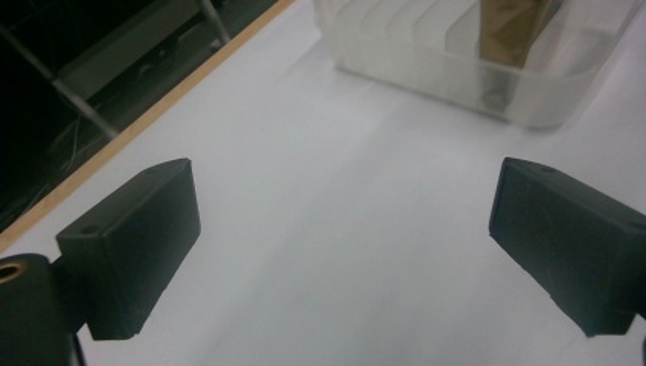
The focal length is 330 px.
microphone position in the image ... no microphone visible
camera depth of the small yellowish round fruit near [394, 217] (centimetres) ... not in frame
